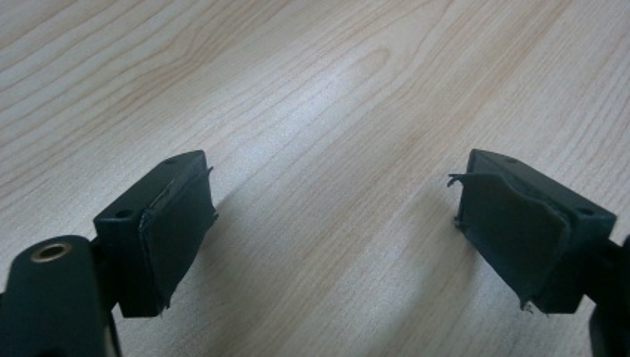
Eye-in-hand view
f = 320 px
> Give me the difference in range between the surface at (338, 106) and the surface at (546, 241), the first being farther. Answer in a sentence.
Compared with the surface at (546, 241), the surface at (338, 106) is farther from the lens by 57 mm.
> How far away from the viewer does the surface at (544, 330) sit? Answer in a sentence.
The distance between the lens and the surface at (544, 330) is 93 mm.
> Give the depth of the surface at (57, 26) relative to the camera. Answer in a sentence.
In camera coordinates, the surface at (57, 26) has a depth of 136 mm.
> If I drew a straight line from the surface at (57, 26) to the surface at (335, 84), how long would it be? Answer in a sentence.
The 3D distance between the surface at (57, 26) and the surface at (335, 84) comes to 121 mm.
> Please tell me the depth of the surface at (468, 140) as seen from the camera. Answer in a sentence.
From where the picture was taken, the surface at (468, 140) is about 116 mm away.
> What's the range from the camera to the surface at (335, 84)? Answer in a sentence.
The photo places the surface at (335, 84) at a depth of 125 mm.
